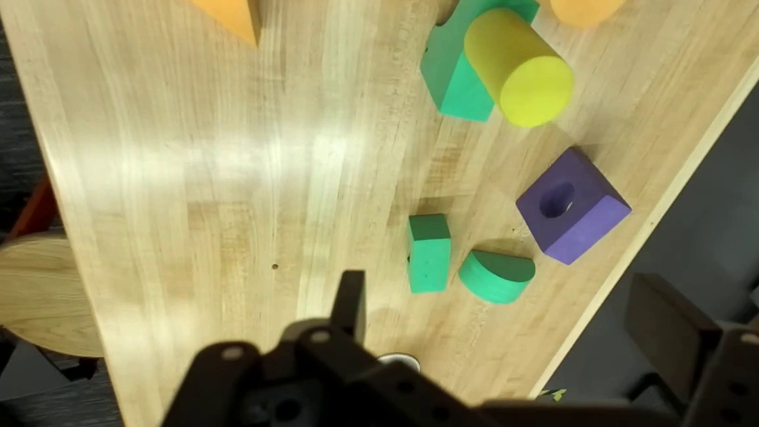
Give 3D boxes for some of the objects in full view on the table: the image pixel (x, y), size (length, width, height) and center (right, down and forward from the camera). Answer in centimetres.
purple block with hole: [572, 205], [7.8, 3.8, 7.8], [17.2, -1.2, 43.3] cm
green half-cylinder block: [428, 259], [7.3, 4.0, 3.9], [4.6, 3.8, 47.9] cm
green half-cylinder block: [494, 278], [7.7, 3.6, 4.5], [13.0, 6.8, 51.1] cm

